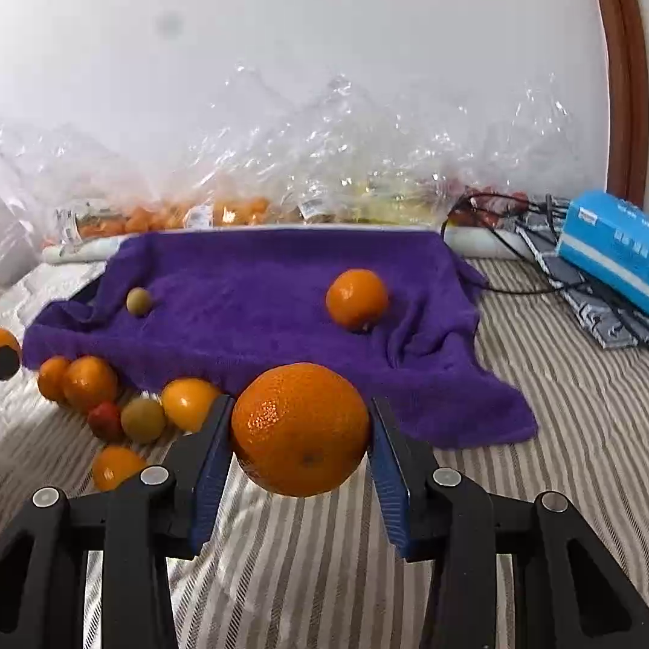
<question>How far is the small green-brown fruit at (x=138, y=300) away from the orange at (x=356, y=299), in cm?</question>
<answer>~19.6 cm</answer>
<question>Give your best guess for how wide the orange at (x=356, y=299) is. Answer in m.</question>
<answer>~0.042 m</answer>
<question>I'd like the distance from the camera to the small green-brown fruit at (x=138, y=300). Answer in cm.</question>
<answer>~31.5 cm</answer>
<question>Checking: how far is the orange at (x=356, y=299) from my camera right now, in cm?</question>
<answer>~24.9 cm</answer>
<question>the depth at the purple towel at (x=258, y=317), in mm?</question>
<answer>~301 mm</answer>
